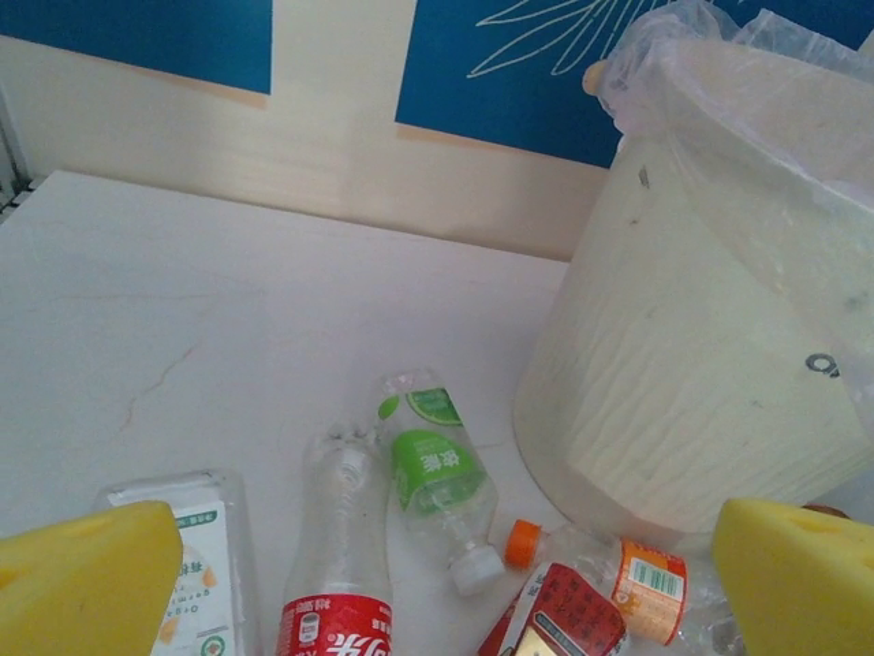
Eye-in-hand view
To line up with the red bottle at (337, 603), should the gripper sidestep left or right?
(1) right
(2) left
(2) left
As seen in the frame, should the red bottle at (337, 603) be carried up or down to reach the green bottle at (437, 472)?
(1) up
(2) down
(1) up
would the gripper's fingertips end up beyond the green bottle at (437, 472) after going 0.1 m forward?
(1) No
(2) Yes
(1) No
